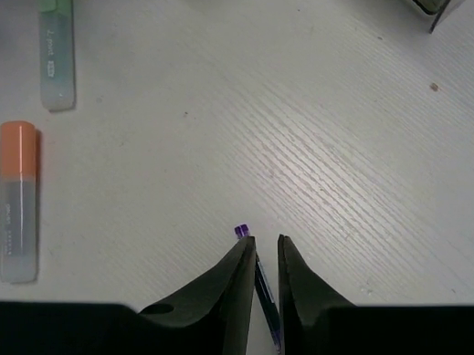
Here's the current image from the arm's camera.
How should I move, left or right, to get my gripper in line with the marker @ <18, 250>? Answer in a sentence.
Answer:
I'd say left.
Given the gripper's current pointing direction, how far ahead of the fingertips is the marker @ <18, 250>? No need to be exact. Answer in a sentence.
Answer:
I'd say 5 cm.
